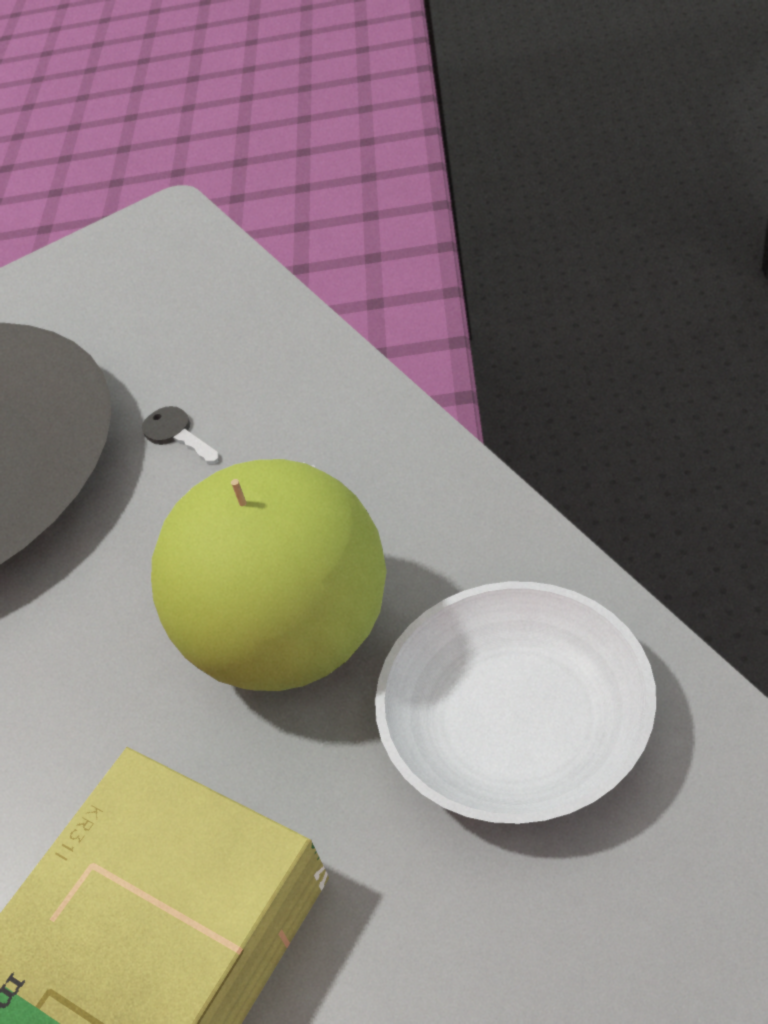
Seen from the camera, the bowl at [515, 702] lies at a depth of 37cm.
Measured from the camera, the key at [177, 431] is 49cm away.
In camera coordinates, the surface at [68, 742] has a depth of 40cm.
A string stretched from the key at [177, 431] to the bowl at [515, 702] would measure 20cm.
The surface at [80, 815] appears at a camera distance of 34cm.
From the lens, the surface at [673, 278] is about 195cm away.
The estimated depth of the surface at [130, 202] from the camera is 63cm.
